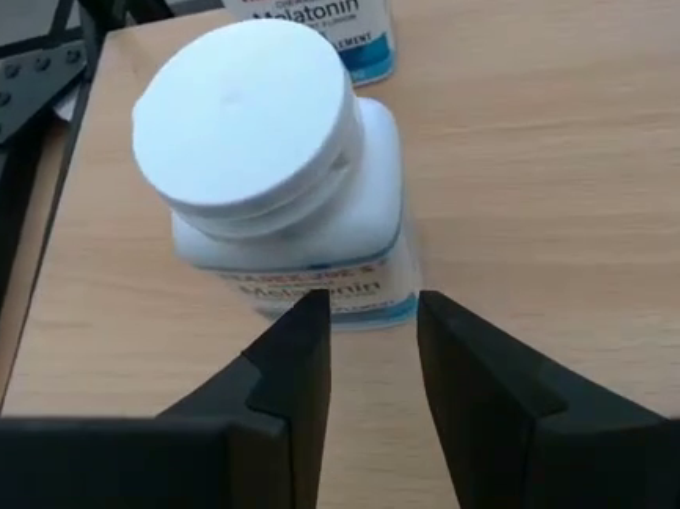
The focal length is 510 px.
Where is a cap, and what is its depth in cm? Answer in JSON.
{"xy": [244, 109], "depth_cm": 8.3}
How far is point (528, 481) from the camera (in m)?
0.060
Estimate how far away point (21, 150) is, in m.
0.266
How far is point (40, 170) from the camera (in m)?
0.273
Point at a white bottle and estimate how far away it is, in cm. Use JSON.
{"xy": [267, 154], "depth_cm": 7.9}
